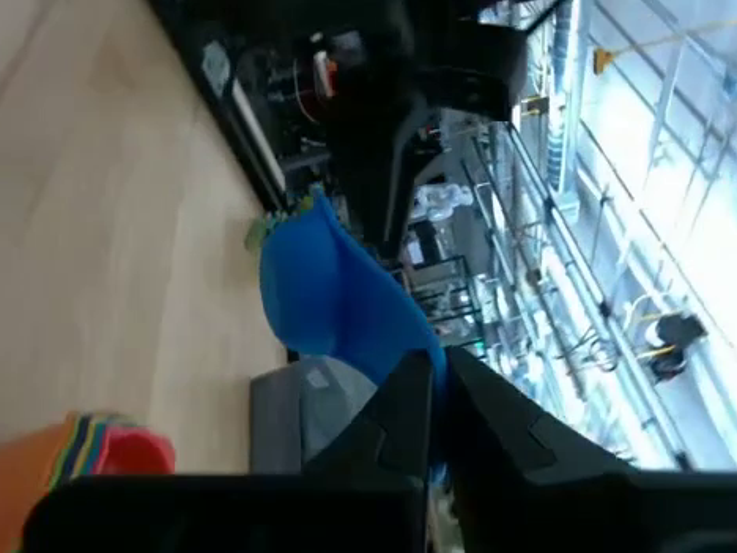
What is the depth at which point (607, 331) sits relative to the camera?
4.255 metres

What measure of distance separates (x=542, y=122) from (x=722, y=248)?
6.873 feet

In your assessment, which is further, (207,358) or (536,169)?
(536,169)

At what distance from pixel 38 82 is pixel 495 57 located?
0.973 ft

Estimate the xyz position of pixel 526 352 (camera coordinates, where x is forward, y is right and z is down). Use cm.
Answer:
(486.3, 152.3, 72.7)

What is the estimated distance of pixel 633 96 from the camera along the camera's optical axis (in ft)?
12.820

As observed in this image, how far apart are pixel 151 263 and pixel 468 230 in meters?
4.618

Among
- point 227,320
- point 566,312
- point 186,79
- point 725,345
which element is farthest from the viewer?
point 566,312

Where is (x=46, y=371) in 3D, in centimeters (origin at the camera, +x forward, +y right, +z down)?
(28.8, -18.1, 5.3)

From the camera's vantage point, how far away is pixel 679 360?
12.973ft

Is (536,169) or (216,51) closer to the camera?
(216,51)

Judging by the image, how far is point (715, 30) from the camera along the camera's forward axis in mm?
3028

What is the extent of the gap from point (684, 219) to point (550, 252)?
1.394 metres

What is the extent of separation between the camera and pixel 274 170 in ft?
2.796

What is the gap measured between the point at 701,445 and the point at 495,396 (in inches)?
185.48

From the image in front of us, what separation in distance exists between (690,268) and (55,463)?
4.308 metres

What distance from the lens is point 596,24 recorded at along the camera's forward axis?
13.865 feet

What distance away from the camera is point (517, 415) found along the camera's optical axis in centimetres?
7.3

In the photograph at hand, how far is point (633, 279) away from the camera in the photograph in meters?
4.351

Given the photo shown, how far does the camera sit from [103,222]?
0.376 metres

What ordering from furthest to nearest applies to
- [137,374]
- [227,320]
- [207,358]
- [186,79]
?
[186,79], [227,320], [207,358], [137,374]

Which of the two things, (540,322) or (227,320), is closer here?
(227,320)

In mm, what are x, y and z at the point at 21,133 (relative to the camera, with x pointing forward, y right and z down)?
(316, -213, -88)
